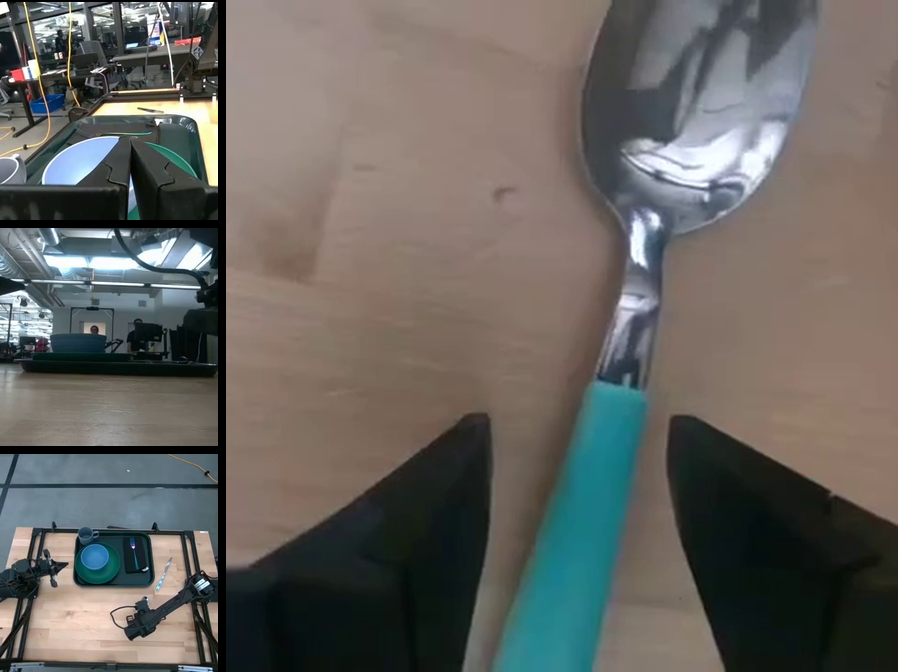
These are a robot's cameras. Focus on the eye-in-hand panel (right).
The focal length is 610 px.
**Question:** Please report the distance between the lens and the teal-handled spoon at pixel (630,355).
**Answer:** 10.7 centimeters

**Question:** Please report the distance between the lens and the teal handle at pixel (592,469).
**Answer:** 10.0 centimeters

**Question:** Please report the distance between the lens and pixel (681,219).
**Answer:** 10.4 centimeters

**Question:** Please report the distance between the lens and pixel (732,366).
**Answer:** 12.1 centimeters

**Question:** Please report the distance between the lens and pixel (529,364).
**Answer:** 11.3 centimeters

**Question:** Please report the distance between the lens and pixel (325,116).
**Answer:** 10.4 centimeters

